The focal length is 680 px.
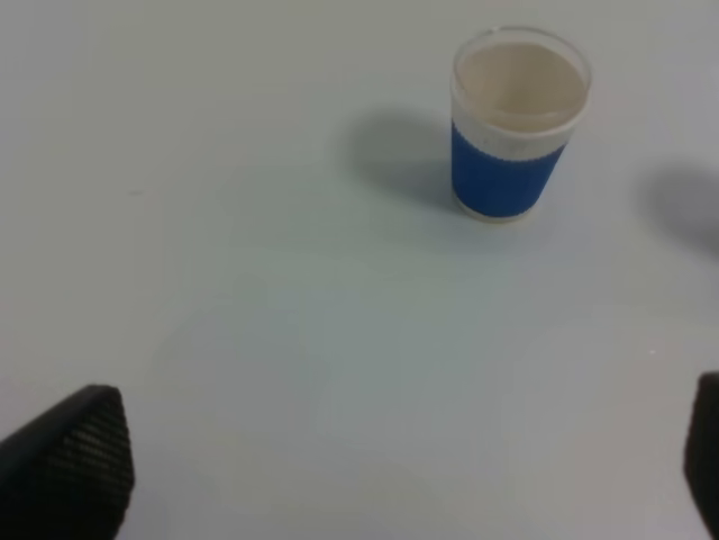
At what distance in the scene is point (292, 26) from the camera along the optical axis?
0.51 m

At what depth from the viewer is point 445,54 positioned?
1.619 ft

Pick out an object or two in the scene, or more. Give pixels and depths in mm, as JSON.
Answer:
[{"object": "blue-banded cup", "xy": [519, 122], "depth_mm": 329}]

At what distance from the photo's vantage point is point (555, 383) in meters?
0.36

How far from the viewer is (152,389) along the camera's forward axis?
359 mm

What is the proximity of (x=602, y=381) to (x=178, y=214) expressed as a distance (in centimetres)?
26.3

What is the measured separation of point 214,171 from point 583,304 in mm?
240

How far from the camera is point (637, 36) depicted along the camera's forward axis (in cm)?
50.4

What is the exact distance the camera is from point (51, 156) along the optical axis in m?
0.44

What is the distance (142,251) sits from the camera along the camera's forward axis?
1.326 ft

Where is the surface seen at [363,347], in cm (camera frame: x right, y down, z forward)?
(-0.1, 4.0, 37.0)

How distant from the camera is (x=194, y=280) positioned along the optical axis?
0.39 m

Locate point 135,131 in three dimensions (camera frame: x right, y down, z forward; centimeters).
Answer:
(-15.3, -9.5, 45.5)

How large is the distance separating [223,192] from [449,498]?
8.95 inches

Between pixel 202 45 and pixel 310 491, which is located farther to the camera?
pixel 202 45

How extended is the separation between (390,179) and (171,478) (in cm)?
21.7

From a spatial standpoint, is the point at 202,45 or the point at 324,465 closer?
the point at 324,465
